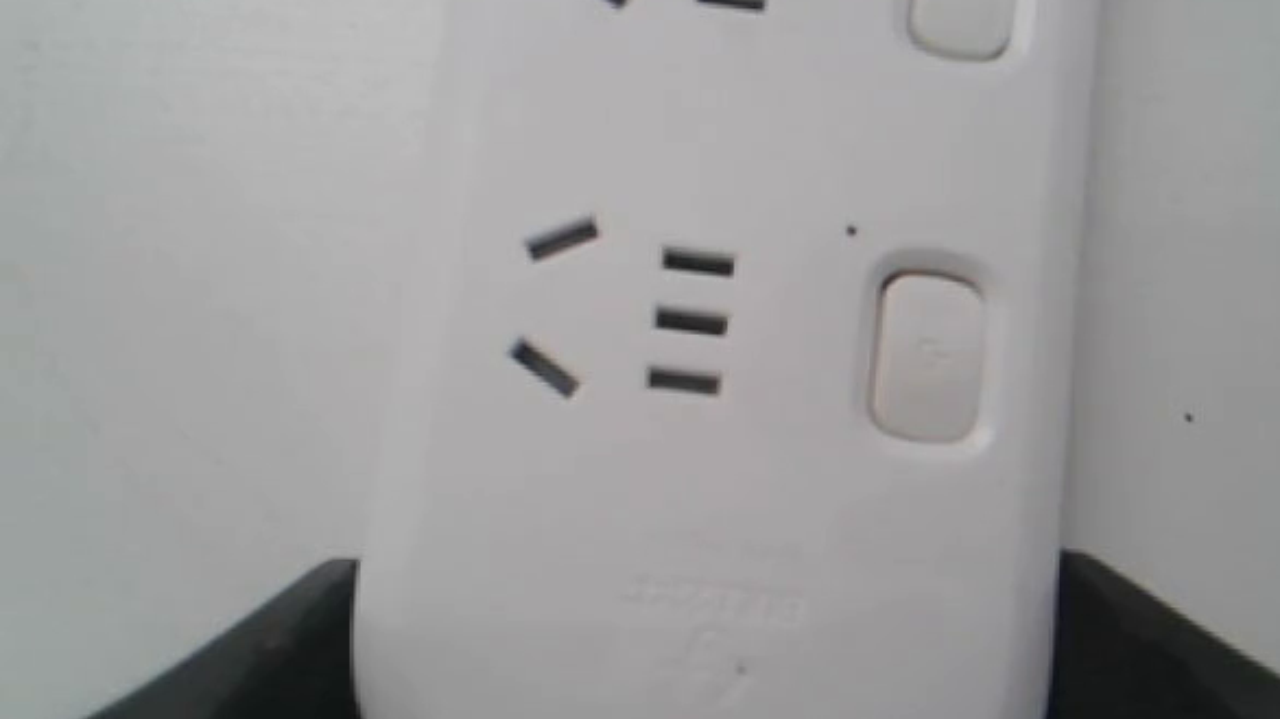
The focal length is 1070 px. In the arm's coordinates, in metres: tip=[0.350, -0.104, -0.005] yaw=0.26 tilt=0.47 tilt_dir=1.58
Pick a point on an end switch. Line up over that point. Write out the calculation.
End switch: at (929, 352)
Spot straight below the gripper: (710, 677)
Error right in the image ≈ 0.020 m
Error up in the image ≈ 0.034 m
Image right, in the arm's axes = (cos(yaw), sin(yaw)) = (cos(0.26), sin(0.26)) = (0.966, 0.257)
Image up, in the arm's axes = (-sin(yaw), cos(yaw)) = (-0.257, 0.966)
Move = error right · image right + error up · image up = 0.020 · (0.966, 0.257) + 0.034 · (-0.257, 0.966) = (0.011, 0.038) m
Goal = tip + move = (0.350, -0.104) + (0.011, 0.038) = (0.361, -0.066) m
Distance to move = √(0.011² + 0.038²) = 0.040 m
Lined up to begin with (within 0.02 m)? 0.040 ≥ 0.02, so no
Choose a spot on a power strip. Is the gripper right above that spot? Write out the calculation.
Power strip: at (721, 462)
Spot straight below the gripper: (710, 677)
Error right in the image ≈ -0.001 m
Error up in the image ≈ 0.023 m
Image right, in the arm's axes = (cos(yaw), sin(yaw)) = (cos(0.26), sin(0.26)) = (0.966, 0.257)
Image up, in the arm's axes = (-sin(yaw), cos(yaw)) = (-0.257, 0.966)
Move = error right · image right + error up · image up = -0.001 · (0.966, 0.257) + 0.023 · (-0.257, 0.966) = (-0.007, 0.022) m
Goal = tip + move = (0.350, -0.104) + (-0.007, 0.022) = (0.343, -0.082) m
Distance to move = √((-0.007)² + 0.022²) = 0.023 m
Lined up (within 0.02 m)? 0.023 ≥ 0.02, so no
